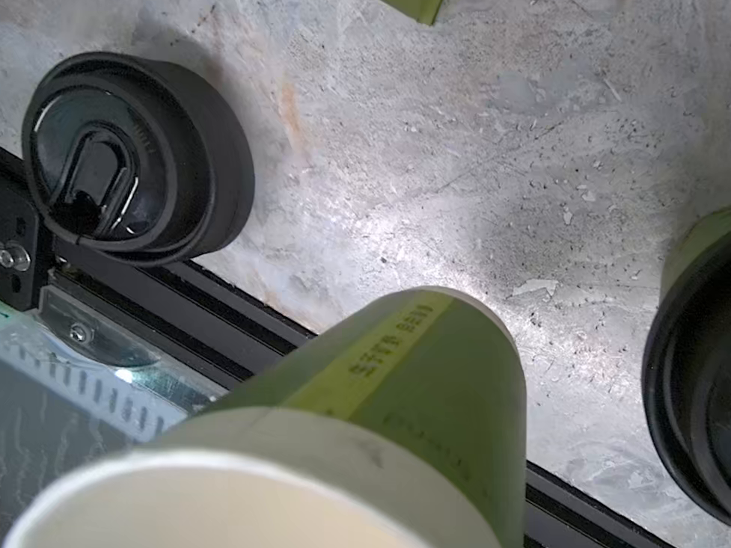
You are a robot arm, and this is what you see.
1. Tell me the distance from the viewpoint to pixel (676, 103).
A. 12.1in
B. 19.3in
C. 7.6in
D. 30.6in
C.
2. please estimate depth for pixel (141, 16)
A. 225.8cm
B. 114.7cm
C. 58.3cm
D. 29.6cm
D.
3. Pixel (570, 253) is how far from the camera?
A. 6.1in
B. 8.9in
B.
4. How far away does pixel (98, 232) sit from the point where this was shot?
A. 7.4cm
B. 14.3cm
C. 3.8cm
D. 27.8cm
D.
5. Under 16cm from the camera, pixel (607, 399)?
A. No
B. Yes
A.
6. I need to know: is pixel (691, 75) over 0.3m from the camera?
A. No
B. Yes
A.
